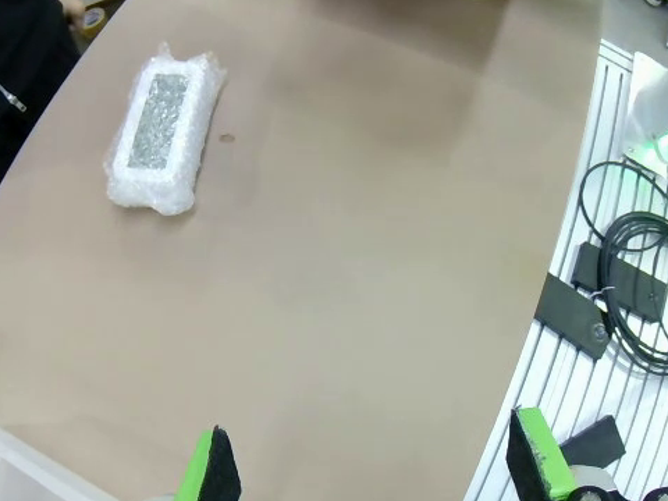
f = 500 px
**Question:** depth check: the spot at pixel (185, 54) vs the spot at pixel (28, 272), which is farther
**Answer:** spot at pixel (185, 54)

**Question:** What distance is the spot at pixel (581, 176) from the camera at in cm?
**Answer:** 67.1

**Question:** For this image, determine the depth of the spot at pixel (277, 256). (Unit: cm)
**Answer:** 47.8

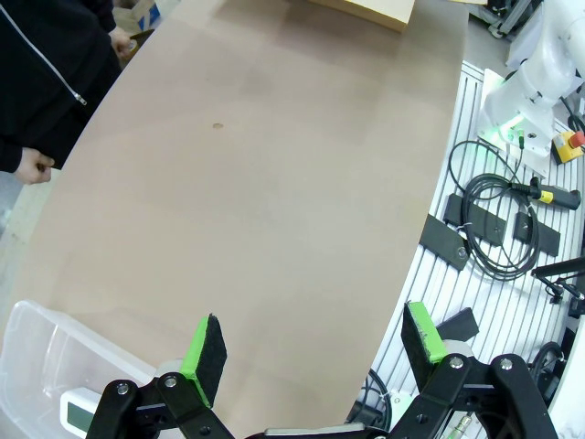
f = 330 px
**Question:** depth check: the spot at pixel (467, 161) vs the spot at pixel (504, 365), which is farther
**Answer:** spot at pixel (467, 161)

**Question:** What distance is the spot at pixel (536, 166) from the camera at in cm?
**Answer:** 65.7

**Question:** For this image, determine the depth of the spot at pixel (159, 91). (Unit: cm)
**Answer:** 51.7

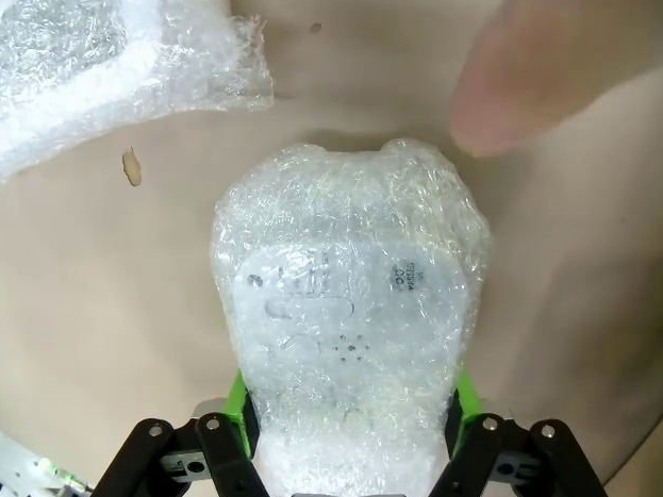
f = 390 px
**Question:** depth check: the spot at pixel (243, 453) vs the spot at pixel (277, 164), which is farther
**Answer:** spot at pixel (277, 164)

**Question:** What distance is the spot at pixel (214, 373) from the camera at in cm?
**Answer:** 19.6

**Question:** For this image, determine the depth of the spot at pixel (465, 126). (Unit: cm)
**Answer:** 13.0

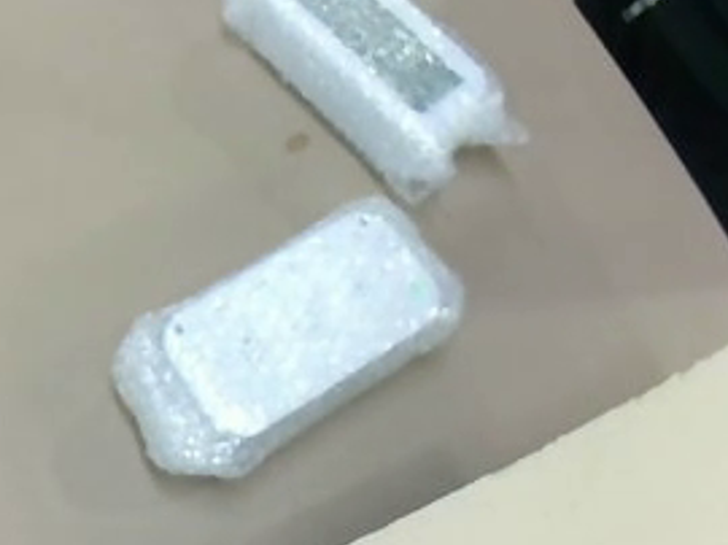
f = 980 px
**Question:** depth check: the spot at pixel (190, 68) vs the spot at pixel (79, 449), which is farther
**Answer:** spot at pixel (190, 68)

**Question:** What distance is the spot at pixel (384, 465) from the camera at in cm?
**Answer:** 49.7

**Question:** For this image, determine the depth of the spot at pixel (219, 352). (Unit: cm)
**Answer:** 44.5

